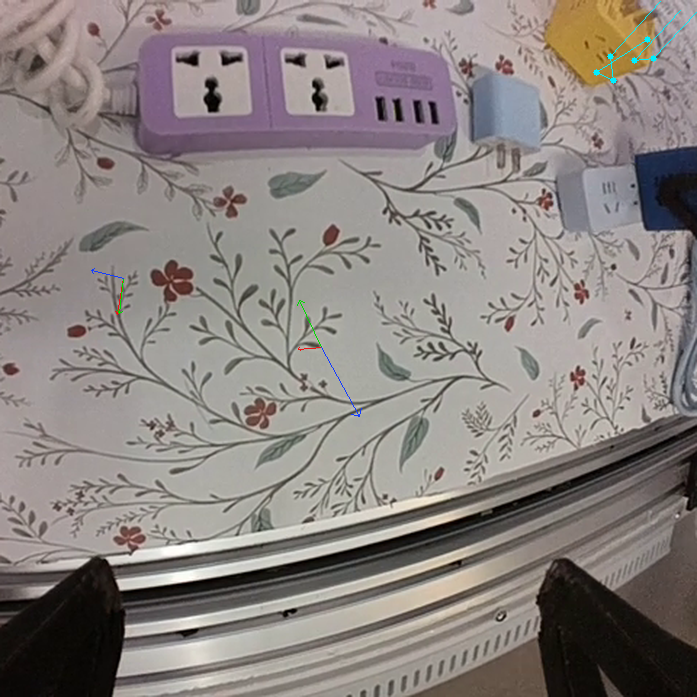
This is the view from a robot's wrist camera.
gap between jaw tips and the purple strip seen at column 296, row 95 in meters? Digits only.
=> 0.197
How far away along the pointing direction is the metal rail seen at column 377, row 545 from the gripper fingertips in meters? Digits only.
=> 0.147
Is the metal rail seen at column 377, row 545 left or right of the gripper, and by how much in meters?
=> 0.029 right
